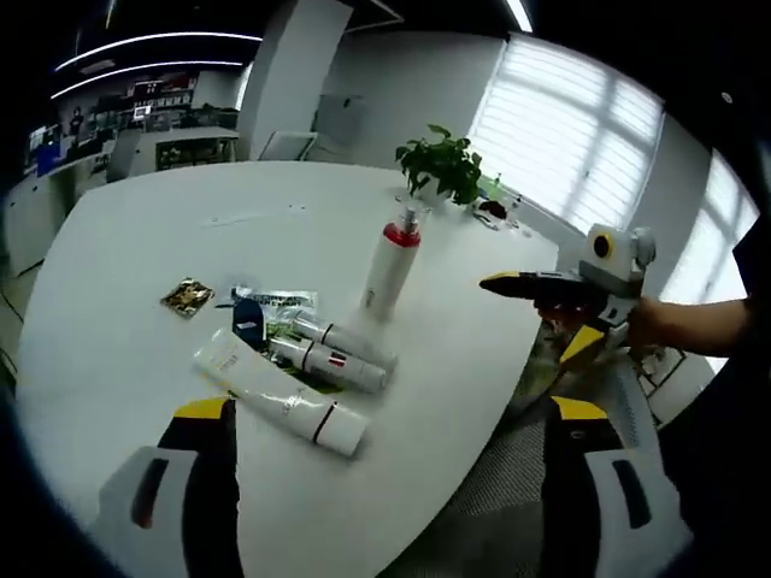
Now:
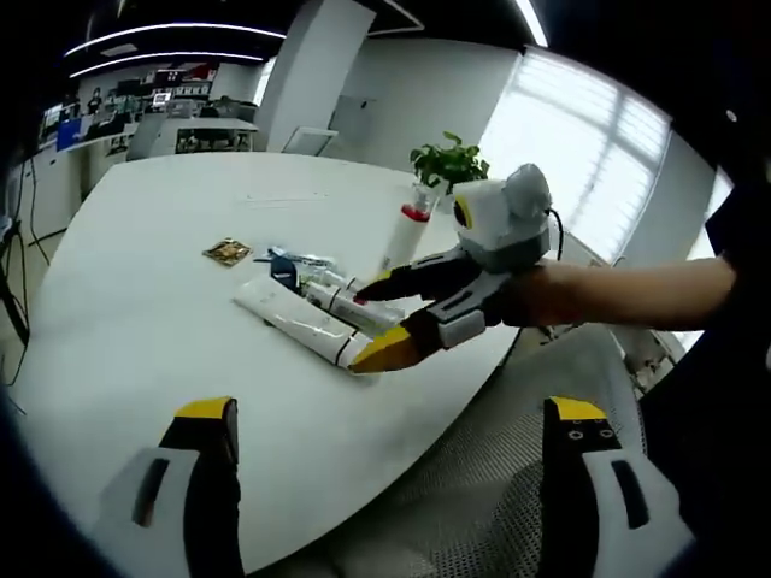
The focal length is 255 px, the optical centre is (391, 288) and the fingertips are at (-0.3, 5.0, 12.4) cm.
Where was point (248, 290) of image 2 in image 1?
[207, 355]
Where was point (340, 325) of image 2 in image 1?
[316, 395]
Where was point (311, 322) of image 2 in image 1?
[281, 392]
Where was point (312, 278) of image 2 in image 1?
[281, 327]
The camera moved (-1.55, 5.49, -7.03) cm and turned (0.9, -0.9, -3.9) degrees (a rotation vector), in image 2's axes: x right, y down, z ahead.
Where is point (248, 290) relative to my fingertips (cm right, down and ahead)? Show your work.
Same point in image 1: (207, 355)
Lens distortion: too large to triangulate
Depth ~ 28.6 cm
Right of the camera ~ -18.0 cm
Down from the camera ~ 0.3 cm
From the fingertips = (right, down, depth) - fingertips = (-18.0, 0.3, 28.6) - (-0.3, 5.0, 12.4) = (-17.7, -4.7, 16.2) cm
Between the fingers? no
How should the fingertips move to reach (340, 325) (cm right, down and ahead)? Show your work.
Same point in image 1: (316, 395)
Lens distortion: too large to triangulate
Depth ~ 27.0 cm
Right of the camera ~ -5.5 cm
Down from the camera ~ 4.1 cm
From the fingertips = (right, down, depth) - fingertips = (-5.5, 4.1, 27.0) - (-0.3, 5.0, 12.4) = (-5.2, -0.9, 14.6) cm
Between the fingers? no
